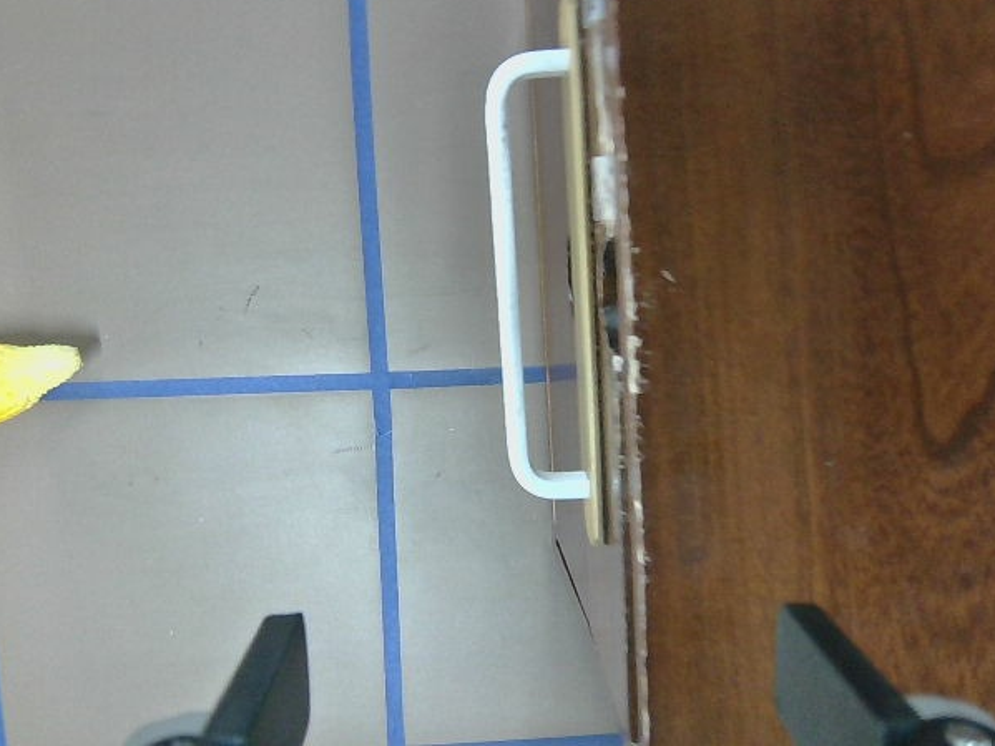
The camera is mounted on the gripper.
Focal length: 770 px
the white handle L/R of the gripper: right
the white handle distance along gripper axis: 4.8 inches
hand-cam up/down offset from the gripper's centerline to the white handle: up by 5.7 inches
